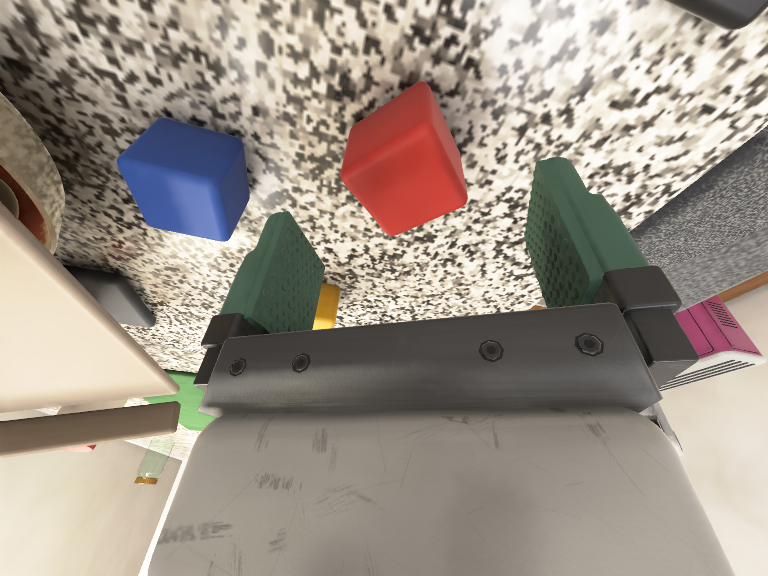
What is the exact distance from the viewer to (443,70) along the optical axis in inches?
5.80

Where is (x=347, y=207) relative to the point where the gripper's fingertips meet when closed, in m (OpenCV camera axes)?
(-0.038, -0.032, 0.091)

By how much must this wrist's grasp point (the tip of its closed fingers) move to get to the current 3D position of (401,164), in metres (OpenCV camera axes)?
(-0.003, -0.029, 0.007)

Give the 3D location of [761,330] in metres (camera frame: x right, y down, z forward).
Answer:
(2.123, 0.239, 1.670)

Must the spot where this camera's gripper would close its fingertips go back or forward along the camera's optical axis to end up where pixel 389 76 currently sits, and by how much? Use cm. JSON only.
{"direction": "forward", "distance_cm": 2.2}

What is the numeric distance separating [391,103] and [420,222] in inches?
2.43

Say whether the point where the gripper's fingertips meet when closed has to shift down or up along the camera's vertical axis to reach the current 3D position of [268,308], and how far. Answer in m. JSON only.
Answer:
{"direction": "down", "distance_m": 0.035}

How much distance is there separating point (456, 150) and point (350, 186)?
0.066 meters

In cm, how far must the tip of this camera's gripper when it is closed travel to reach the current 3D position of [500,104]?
9.2

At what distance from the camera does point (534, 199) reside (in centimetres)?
10.7

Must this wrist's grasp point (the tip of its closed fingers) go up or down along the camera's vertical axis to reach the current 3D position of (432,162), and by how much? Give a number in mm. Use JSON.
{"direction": "up", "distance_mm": 29}

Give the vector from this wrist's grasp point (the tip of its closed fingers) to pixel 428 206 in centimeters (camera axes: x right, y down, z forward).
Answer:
(1.2, -1.5, 2.5)

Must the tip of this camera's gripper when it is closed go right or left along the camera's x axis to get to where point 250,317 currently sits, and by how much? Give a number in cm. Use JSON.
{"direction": "left", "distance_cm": 5.4}

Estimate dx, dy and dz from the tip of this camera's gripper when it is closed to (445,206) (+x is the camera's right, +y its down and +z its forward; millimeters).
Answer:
(21, -14, 25)

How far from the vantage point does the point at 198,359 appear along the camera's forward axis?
48.5 cm

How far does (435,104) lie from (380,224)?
6.5cm

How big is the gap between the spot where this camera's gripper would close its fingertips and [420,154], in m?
0.032

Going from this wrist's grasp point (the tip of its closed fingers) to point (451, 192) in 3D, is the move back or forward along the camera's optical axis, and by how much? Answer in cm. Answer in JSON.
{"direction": "forward", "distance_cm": 1.8}

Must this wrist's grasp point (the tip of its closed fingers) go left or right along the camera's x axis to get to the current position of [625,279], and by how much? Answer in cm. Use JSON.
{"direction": "right", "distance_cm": 4.4}

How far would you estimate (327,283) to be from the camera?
0.295m
